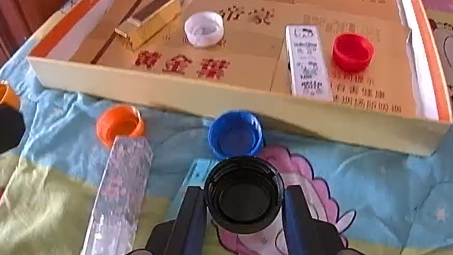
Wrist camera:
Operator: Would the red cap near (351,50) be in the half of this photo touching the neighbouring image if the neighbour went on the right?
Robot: Yes.
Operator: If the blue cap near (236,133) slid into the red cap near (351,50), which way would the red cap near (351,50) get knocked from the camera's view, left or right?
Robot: Right.
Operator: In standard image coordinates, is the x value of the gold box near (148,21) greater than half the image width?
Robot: No.
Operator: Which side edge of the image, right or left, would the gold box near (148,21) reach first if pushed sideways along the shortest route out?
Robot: Left.
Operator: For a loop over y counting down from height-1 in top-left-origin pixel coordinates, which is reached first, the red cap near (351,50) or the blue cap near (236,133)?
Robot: The blue cap.
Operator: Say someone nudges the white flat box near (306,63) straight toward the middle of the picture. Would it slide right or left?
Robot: Left.
